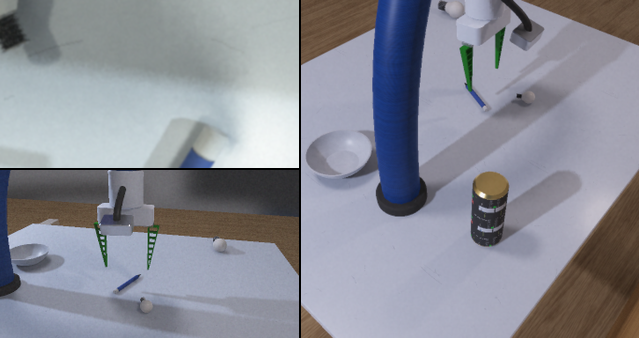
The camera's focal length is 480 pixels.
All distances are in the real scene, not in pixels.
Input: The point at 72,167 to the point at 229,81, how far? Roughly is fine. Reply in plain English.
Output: The distance of the point at 72,167 from the point at 229,81 is about 7 centimeters.
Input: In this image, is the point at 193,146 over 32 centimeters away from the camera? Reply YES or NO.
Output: NO
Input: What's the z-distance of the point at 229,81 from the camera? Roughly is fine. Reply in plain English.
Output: The point at 229,81 is at a depth of 19 centimeters.
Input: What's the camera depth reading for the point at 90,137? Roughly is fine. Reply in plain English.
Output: In camera coordinates, the point at 90,137 has a depth of 19 centimeters.
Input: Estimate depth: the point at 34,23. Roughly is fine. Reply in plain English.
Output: From the look of it, the point at 34,23 is 18 centimeters from the camera.
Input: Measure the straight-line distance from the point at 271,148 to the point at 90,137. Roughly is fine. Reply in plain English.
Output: The point at 271,148 and the point at 90,137 are 7 centimeters apart.
